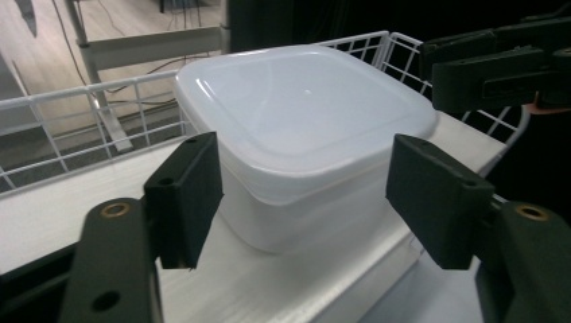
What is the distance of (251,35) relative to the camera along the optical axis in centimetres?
131.4

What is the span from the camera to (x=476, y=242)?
0.222 feet

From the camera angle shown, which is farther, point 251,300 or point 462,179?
point 251,300

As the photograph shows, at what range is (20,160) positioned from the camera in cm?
126.0

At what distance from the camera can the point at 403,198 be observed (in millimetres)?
88

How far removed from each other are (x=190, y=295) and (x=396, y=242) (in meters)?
0.114

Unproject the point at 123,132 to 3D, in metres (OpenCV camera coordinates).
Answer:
(-0.808, -0.145, 1.447)

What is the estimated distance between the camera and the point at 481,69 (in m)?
0.158

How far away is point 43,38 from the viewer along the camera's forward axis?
81.78 inches

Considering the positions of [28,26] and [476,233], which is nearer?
[476,233]

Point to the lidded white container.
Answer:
(303,121)

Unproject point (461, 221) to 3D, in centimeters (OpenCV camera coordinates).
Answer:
(4.1, 1.4, 6.8)

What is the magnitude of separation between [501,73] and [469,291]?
325 millimetres

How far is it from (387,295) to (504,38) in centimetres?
29.7

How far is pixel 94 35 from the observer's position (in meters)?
2.013

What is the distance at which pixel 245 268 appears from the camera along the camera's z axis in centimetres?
14.5

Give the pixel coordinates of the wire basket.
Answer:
(82,111)

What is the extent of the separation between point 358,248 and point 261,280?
0.057 metres
